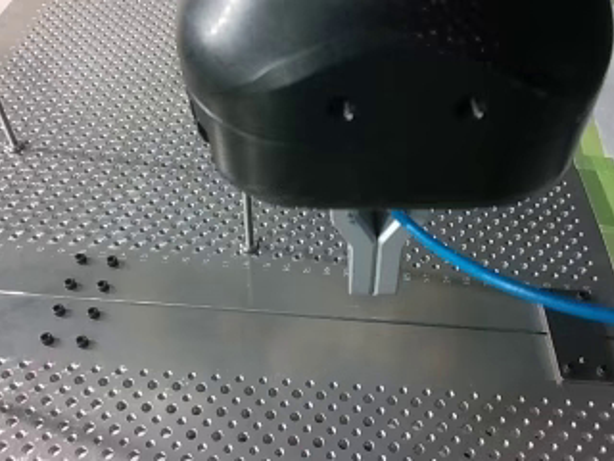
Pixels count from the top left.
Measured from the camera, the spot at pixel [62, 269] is 57 cm away.
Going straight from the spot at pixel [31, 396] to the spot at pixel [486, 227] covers 46 cm.
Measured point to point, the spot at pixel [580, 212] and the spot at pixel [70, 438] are 56 cm apart.
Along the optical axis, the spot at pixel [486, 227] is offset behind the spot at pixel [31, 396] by 15 cm.
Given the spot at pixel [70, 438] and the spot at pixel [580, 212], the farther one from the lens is the spot at pixel [580, 212].
